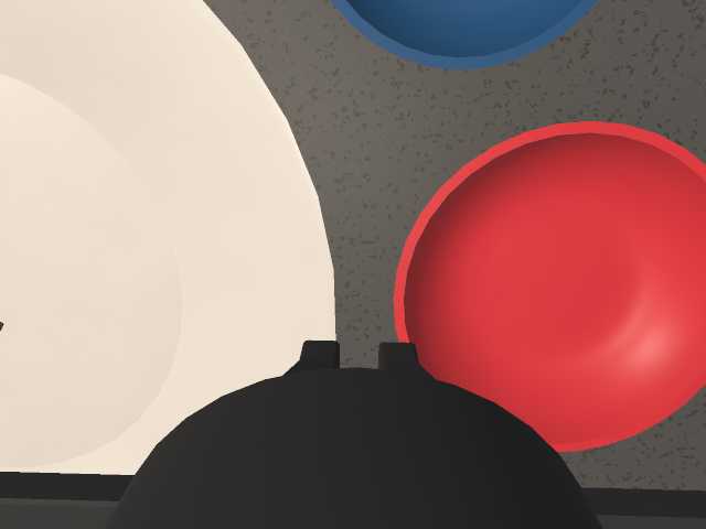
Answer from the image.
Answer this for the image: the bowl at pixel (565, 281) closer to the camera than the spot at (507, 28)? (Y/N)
N
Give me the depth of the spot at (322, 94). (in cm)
16.1 centimeters
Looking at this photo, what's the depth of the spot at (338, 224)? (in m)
0.172 meters
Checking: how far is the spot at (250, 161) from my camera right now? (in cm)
14.9 centimeters
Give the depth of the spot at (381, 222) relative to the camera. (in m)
0.171 meters
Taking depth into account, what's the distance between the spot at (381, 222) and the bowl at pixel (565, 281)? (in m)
0.062 meters
